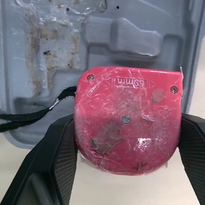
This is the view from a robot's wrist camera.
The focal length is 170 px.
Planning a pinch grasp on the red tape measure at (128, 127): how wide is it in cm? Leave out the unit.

5.5

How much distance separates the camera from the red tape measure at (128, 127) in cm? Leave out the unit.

8.4

